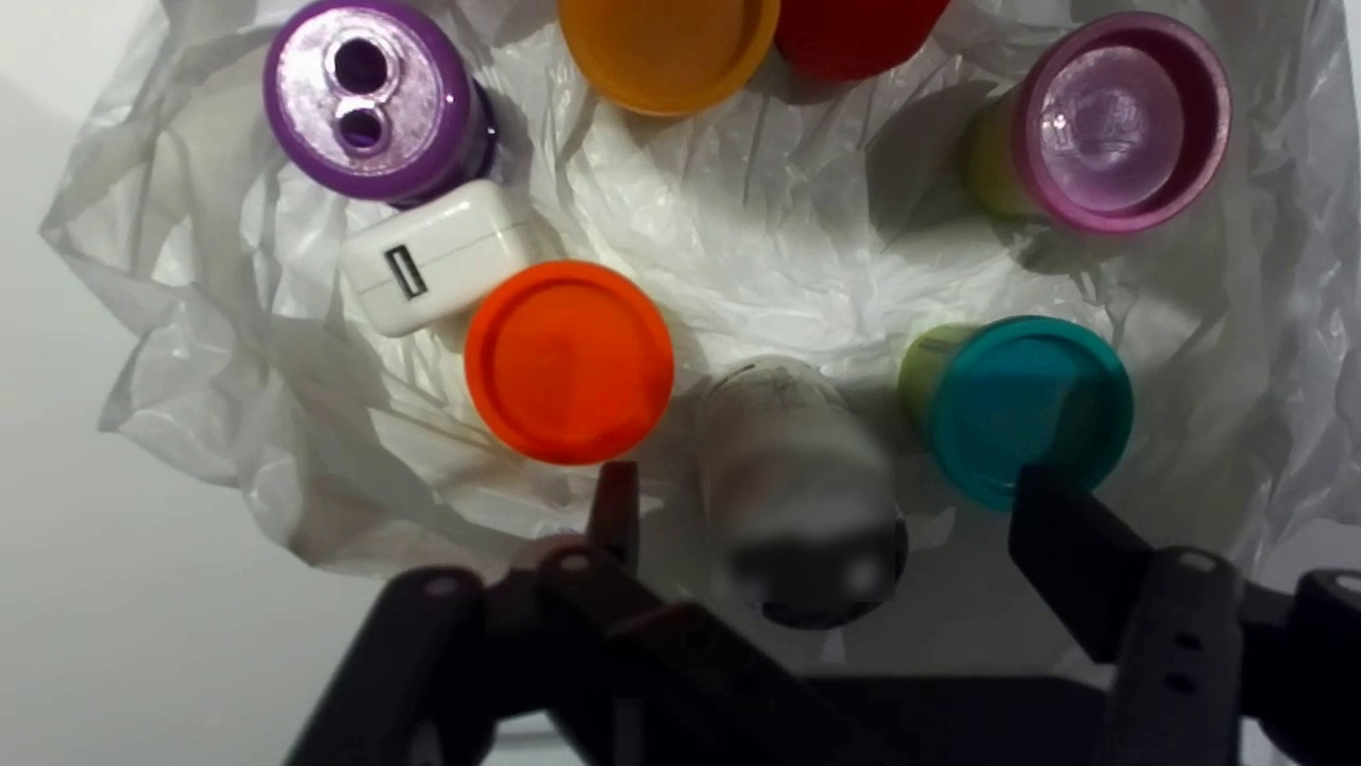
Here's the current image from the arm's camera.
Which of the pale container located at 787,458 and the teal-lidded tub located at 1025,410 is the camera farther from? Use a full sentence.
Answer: Out of the pale container located at 787,458 and the teal-lidded tub located at 1025,410, the one further from the camera is the teal-lidded tub.
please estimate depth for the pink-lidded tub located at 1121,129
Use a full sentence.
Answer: From the viewpoint of this photo, the pink-lidded tub located at 1121,129 is 19.0 cm away.
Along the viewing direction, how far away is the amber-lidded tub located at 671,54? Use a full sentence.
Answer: From where the picture was taken, the amber-lidded tub located at 671,54 is about 18.1 cm away.
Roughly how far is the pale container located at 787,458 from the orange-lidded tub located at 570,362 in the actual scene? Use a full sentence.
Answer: The orange-lidded tub located at 570,362 lies at a distance from the pale container located at 787,458 of about 6.0 cm.
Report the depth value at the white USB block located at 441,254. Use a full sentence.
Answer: The white USB block located at 441,254 is at a depth of 19.3 cm.
